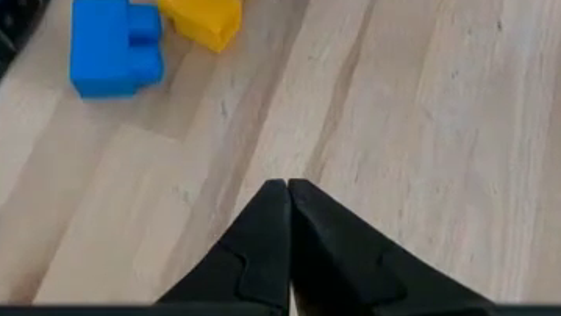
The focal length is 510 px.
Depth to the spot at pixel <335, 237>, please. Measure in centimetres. Roughly 7.8 cm from the viewpoint.
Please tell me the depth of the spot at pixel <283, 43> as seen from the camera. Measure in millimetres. Depth: 368 mm.
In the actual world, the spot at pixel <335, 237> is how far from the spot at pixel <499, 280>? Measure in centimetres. About 29.3 cm apart.
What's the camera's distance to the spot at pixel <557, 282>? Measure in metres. Approximately 0.337 m.
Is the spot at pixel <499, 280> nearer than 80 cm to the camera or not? Yep
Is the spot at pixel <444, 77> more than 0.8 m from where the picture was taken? Nope
